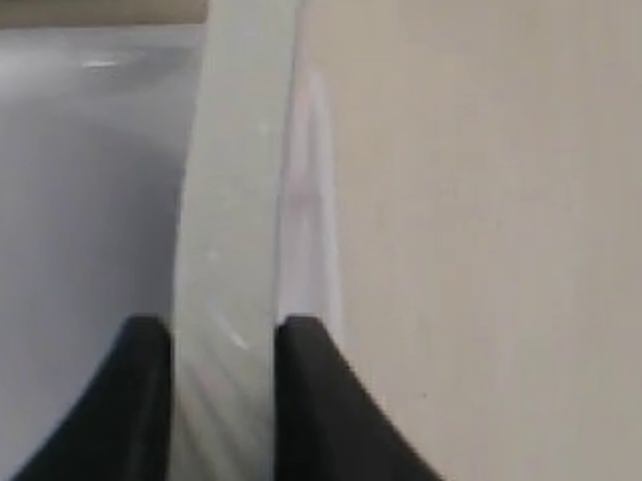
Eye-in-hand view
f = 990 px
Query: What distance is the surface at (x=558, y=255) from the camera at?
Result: ~17.8 in
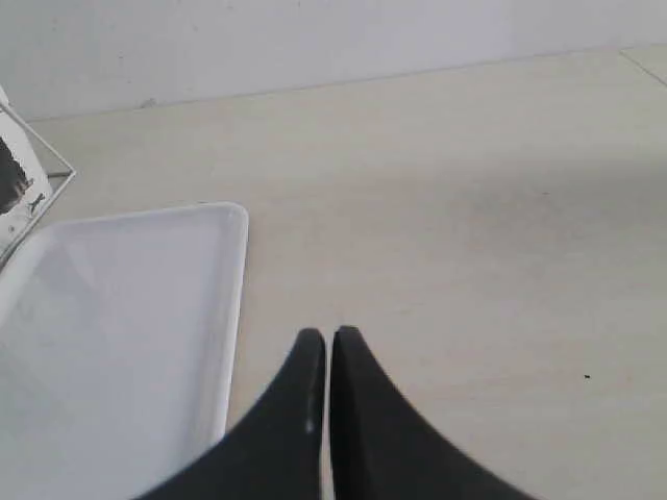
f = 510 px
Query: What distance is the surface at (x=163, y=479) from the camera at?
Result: ~10.5 in
